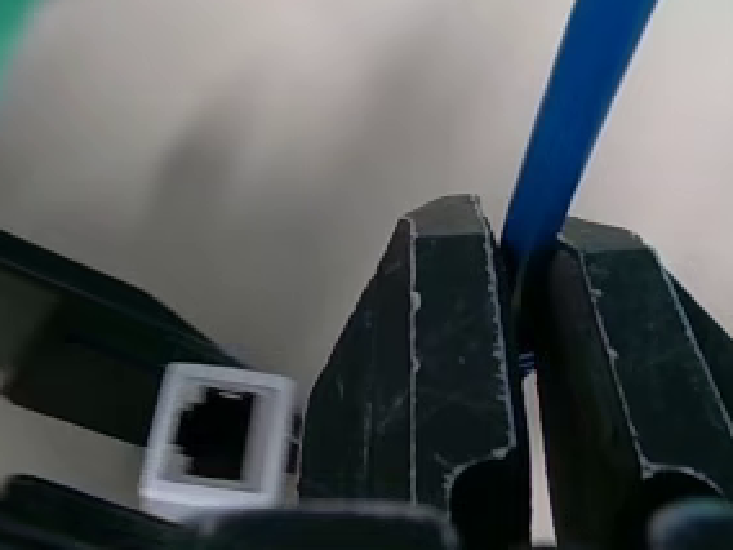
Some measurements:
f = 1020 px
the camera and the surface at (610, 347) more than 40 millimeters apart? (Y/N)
Y
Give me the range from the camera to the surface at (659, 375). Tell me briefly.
Along the camera's viewing axis, the surface at (659, 375) is 74 millimeters out.
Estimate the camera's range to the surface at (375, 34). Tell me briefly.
Measured from the camera, the surface at (375, 34) is 212 millimeters away.
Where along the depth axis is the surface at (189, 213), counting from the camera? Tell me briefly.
Relative to the camera, the surface at (189, 213) sits at a depth of 200 millimeters.
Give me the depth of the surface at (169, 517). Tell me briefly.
Along the camera's viewing axis, the surface at (169, 517) is 140 millimeters out.
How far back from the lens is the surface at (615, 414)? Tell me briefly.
From the lens, the surface at (615, 414) is about 71 millimeters away.
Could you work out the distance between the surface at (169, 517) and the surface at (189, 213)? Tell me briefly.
The distance of the surface at (169, 517) from the surface at (189, 213) is about 76 millimeters.
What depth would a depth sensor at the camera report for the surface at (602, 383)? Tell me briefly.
From where the picture was taken, the surface at (602, 383) is about 74 millimeters away.
